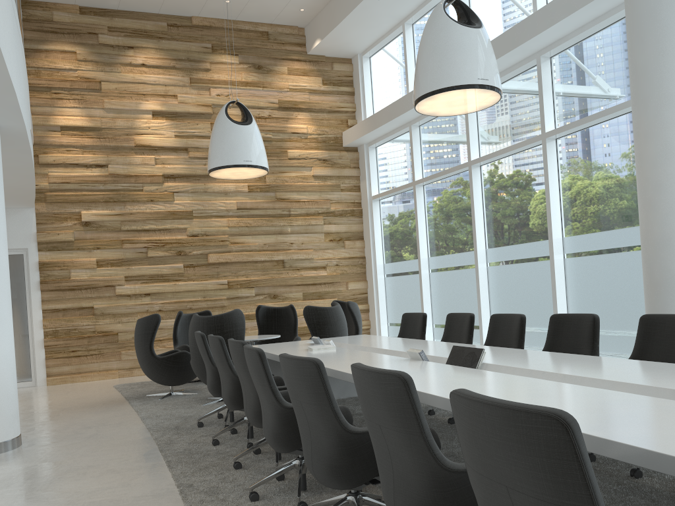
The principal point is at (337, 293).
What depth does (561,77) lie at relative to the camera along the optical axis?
765 cm

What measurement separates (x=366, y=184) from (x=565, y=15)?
5705 mm

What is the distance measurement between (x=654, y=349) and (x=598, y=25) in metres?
4.69

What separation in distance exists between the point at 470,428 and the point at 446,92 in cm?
461

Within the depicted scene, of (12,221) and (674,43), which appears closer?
(674,43)

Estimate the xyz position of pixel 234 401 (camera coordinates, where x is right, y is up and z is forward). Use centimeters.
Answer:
(-88, -92, 497)

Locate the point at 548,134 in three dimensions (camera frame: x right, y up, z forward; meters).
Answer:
(2.78, 2.10, 7.69)

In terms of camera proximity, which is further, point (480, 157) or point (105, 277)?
point (105, 277)

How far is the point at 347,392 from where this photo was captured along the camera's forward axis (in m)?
6.94

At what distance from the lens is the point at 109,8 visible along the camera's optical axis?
10626 millimetres

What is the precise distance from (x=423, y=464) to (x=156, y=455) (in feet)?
11.4

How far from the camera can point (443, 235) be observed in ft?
33.6

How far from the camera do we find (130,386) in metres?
9.24

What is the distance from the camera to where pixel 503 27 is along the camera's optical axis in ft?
28.2

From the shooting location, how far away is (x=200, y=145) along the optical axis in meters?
11.1

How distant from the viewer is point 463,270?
979 centimetres

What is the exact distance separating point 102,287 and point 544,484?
33.7 ft

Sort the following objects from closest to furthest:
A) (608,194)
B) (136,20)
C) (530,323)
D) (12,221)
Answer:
(608,194), (530,323), (12,221), (136,20)

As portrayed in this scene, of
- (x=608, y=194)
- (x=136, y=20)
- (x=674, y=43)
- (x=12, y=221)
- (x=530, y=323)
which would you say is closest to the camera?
(x=674, y=43)

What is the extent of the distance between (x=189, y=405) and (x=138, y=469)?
2620 millimetres

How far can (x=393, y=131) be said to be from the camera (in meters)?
11.1

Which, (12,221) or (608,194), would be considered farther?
(12,221)

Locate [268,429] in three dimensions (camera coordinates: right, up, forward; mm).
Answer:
(-420, -832, 3562)
